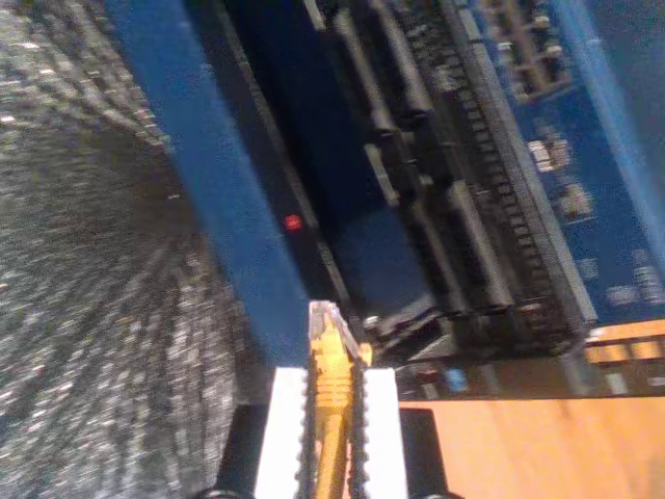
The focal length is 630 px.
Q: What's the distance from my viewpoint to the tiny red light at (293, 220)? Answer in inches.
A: 18.5
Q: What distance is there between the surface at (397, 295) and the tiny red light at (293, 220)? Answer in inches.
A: 4.7
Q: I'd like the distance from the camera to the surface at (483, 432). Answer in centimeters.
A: 139.9
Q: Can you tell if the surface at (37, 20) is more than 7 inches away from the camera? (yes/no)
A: yes
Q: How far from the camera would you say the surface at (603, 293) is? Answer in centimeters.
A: 30.5
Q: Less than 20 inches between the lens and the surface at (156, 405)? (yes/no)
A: yes
